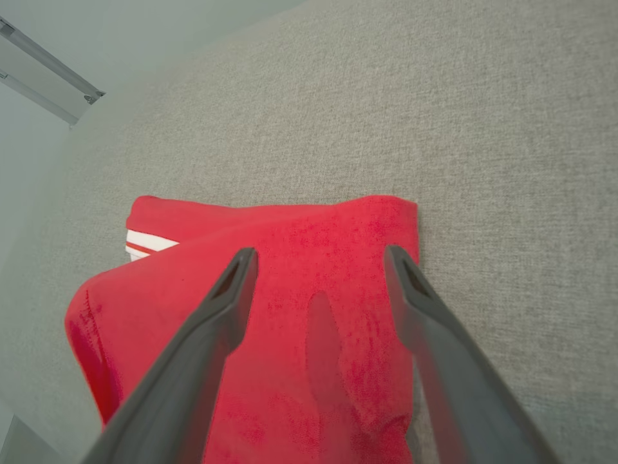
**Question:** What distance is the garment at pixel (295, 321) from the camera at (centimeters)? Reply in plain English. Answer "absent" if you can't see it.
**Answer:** 14.2 centimeters from the camera.

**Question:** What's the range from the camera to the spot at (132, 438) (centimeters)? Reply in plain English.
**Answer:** 5.3 centimeters.

